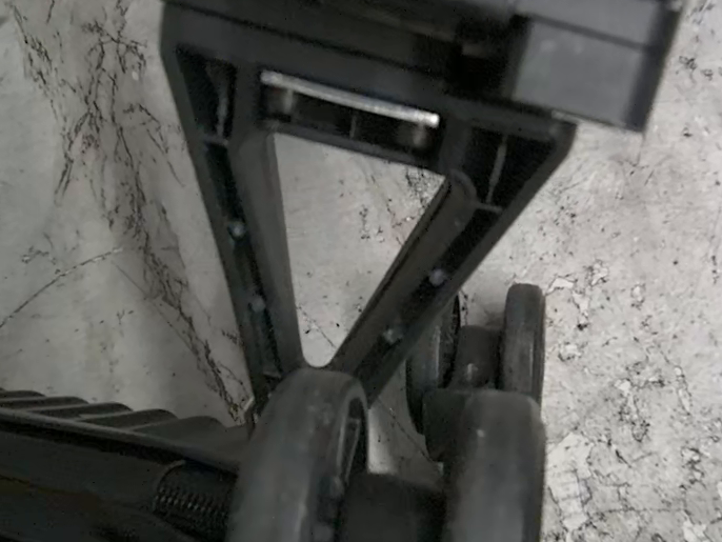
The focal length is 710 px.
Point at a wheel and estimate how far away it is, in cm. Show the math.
Location: (303, 460)
Endpoints: (232, 497), (333, 528)
Size in pixels = √((333 − 232)² + (528 − 497)²) = 106 px
Physical size ≈ 1.3 cm
Distance from the camera = focal length × physical size / size in pixels = 710 × 1.3 / 106 = 8.7 cm
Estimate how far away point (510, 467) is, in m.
0.09
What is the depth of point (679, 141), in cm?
25.2
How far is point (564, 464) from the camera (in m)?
0.26
